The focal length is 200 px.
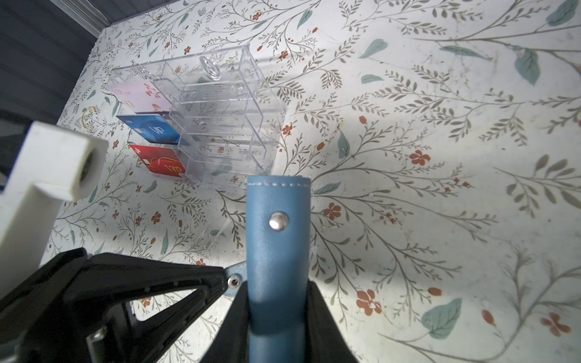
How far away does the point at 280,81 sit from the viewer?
275 millimetres

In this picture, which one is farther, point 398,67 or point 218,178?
point 218,178

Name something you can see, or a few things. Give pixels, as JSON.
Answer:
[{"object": "acrylic box", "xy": [220, 103]}]

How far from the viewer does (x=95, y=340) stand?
0.101 m

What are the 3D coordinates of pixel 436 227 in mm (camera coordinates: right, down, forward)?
(128, 39, 166)

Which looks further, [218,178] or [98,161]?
[218,178]

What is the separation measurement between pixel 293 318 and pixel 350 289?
125mm

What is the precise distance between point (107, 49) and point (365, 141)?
67.4 cm

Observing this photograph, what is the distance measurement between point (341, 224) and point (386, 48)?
0.631ft

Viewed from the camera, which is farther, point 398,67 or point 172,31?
point 172,31

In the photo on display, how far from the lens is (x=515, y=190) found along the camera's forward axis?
0.155 m

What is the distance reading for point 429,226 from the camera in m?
0.168

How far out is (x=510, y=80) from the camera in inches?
6.93

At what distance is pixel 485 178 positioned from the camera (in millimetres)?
163

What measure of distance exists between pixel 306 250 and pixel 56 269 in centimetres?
15.4

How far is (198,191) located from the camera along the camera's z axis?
0.274 meters

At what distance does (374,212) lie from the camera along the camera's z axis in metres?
0.187

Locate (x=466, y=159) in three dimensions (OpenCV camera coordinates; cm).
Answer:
(15.8, -1.4, 17.2)
